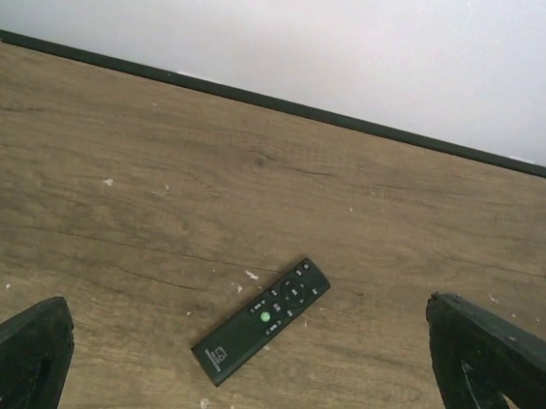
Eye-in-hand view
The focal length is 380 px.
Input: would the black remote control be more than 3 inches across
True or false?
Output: false
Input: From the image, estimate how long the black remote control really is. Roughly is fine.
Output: roughly 6 inches
